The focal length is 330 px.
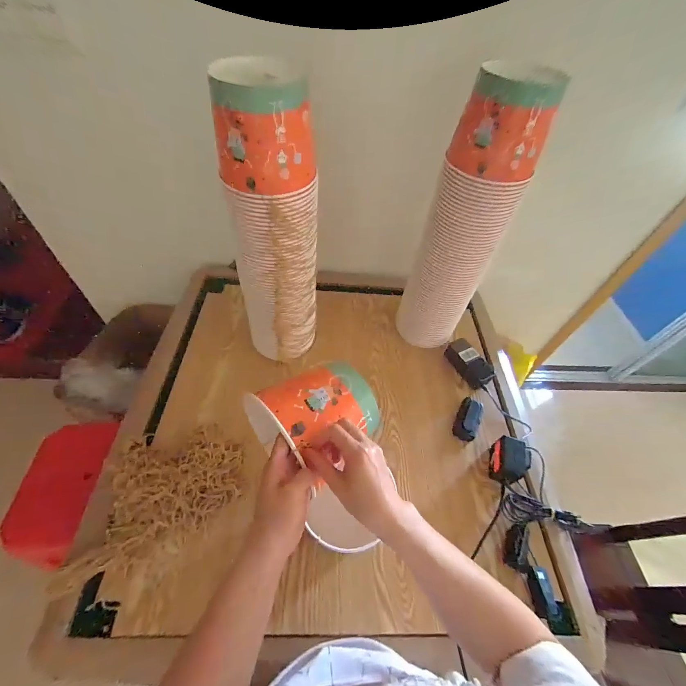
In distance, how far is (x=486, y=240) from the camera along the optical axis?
0.668 m

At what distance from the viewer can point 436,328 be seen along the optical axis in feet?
2.803

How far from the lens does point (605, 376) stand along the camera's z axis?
211.8cm

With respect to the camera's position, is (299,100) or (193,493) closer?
(299,100)

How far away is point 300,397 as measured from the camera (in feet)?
1.344

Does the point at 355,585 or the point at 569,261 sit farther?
the point at 569,261

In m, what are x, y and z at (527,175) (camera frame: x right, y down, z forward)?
(0.325, -0.295, 0.573)

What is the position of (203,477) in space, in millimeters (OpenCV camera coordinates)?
(-266, 257, 622)

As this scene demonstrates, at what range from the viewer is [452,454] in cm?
73.9

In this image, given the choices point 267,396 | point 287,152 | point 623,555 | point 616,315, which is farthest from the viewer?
point 616,315

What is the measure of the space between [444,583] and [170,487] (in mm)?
497

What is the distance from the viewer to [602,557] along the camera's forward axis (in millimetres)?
1018

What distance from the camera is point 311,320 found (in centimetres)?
78.6

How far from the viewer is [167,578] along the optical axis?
1.812 feet

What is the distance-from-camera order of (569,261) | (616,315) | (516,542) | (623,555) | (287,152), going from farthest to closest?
(616,315) → (569,261) → (623,555) → (516,542) → (287,152)

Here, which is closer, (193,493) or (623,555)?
(193,493)

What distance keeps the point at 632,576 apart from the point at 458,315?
956mm

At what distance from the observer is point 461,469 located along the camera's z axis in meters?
0.713

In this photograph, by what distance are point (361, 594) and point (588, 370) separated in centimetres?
244.0

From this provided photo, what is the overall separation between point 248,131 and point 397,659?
69.6cm

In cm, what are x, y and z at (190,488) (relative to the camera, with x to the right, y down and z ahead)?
(-28.5, 27.2, 60.9)

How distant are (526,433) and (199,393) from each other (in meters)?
0.767

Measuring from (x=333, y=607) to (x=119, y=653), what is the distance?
0.396 meters
